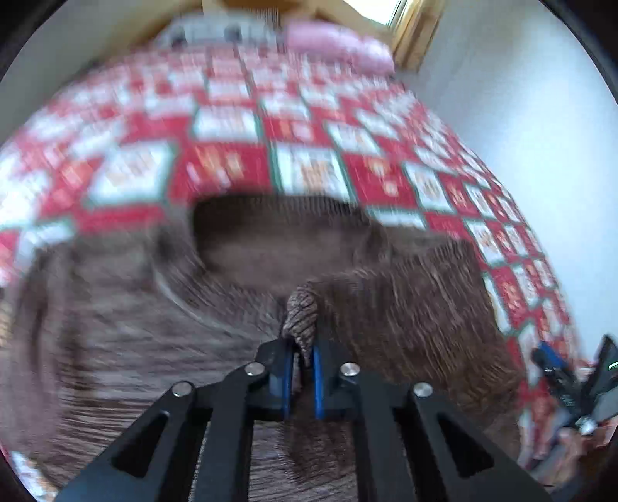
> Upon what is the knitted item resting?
The knitted item is resting on a red and white patterned bed covering.
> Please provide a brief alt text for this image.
A black robotic gripper grasps a brown knitted garment laid out on a bed with a patterned cover.
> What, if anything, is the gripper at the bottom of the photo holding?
The gripper is pinching a fold of brown knitted fabric.
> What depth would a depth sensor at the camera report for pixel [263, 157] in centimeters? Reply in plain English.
The picture puts pixel [263, 157] at a depth of 23.2 centimeters.
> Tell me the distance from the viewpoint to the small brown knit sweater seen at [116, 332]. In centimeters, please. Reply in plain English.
The camera is separated from the small brown knit sweater seen at [116, 332] by 10.8 centimeters.
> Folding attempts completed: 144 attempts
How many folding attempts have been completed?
A total of 144 folding attempts have been completed.
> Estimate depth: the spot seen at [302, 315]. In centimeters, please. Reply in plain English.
From the look of it, the spot seen at [302, 315] is 11.3 centimeters from the camera.
